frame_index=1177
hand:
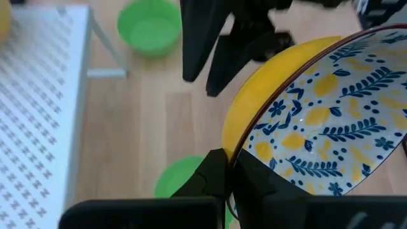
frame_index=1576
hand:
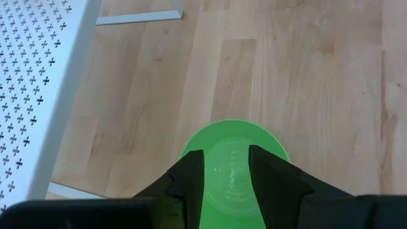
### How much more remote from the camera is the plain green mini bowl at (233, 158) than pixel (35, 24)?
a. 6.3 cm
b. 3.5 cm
a

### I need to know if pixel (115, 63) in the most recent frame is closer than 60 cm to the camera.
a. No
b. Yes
b

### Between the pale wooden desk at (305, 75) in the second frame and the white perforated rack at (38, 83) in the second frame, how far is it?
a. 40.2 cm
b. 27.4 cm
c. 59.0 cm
b

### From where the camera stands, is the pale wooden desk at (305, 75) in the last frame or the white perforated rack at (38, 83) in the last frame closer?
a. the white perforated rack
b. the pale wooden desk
a

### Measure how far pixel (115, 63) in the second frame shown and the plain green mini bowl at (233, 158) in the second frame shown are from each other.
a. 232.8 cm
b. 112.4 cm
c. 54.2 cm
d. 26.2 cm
d

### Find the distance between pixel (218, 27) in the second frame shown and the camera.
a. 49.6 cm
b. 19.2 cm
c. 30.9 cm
c

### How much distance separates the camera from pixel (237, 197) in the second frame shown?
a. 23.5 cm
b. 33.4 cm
a

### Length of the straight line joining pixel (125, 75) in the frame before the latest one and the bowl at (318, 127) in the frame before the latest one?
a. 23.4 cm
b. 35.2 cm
b

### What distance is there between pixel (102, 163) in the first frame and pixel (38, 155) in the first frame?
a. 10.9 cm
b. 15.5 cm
b

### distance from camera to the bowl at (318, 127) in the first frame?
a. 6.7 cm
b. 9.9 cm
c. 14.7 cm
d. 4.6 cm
c

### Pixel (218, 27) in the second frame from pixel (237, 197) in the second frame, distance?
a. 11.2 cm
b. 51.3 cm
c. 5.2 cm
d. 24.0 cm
d

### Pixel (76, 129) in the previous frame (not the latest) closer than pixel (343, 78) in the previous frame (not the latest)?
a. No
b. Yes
a

